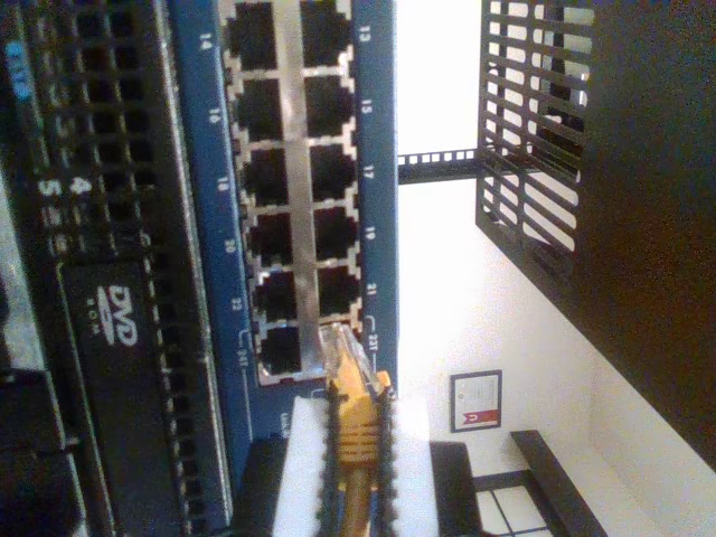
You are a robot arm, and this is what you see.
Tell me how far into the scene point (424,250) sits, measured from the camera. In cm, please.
Approximately 336.3 cm.
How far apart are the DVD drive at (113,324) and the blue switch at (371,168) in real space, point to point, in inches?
Approximately 2.4 in.
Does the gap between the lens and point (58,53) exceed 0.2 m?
No.
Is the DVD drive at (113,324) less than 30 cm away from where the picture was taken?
Yes.
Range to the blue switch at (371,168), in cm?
Approximately 14.6 cm.
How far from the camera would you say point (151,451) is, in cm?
Approximately 15.0 cm.
